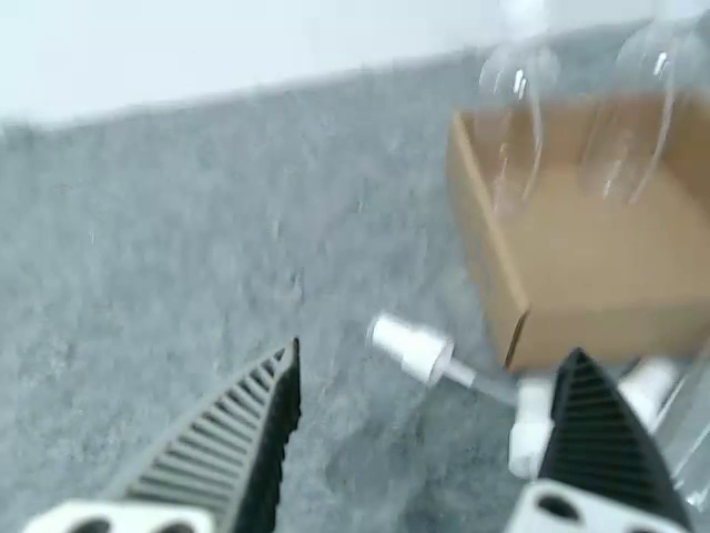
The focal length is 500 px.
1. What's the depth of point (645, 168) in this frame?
Around 36.8 cm
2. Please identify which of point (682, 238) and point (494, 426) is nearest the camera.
Point (494, 426)
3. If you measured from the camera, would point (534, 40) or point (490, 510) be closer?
Point (490, 510)
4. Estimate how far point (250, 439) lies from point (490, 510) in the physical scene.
Around 16.2 cm
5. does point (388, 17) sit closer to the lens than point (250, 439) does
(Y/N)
N
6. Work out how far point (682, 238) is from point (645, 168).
Around 6.6 cm
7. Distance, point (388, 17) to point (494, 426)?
Around 43.3 cm
